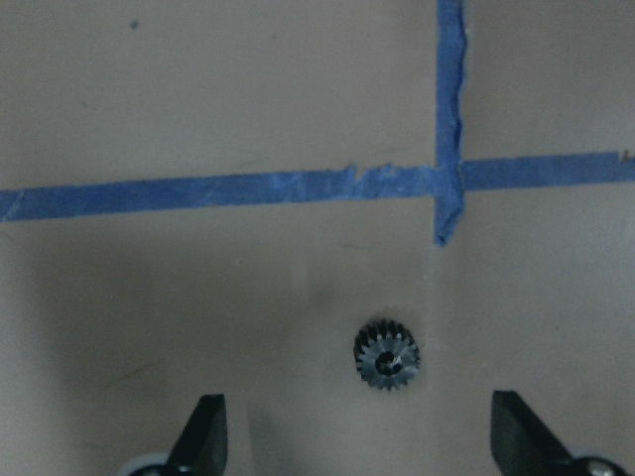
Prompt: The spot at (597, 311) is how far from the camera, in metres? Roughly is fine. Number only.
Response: 0.16

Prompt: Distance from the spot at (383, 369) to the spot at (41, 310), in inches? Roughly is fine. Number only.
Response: 5

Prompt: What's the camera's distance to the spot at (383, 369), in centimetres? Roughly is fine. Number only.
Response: 16

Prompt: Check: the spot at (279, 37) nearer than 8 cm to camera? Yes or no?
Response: No

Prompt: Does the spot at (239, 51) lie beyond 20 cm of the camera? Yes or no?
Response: No

